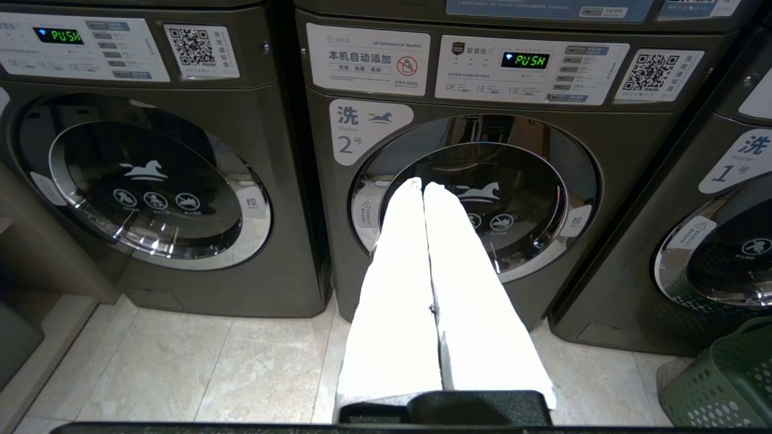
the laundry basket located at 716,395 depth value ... 95.0 centimetres
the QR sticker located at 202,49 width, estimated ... 9.6 centimetres
